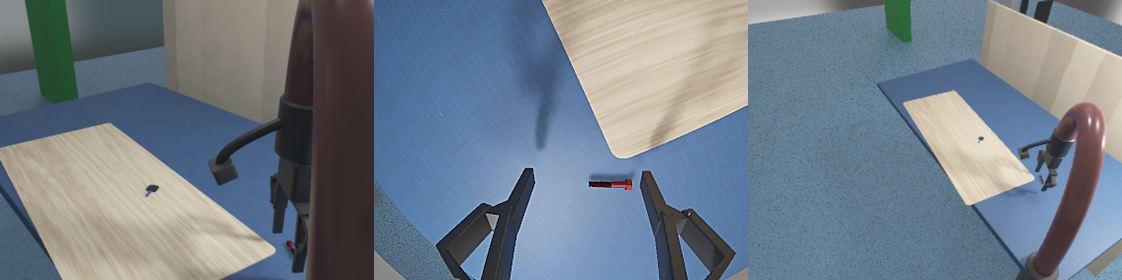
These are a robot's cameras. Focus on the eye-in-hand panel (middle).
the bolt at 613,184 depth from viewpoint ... 6.9 inches.
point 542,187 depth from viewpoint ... 7.6 inches.
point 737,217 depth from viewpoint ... 7.5 inches.
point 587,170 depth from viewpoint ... 7.1 inches.
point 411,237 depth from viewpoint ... 68.4 inches.
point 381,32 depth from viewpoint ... 5.7 inches.
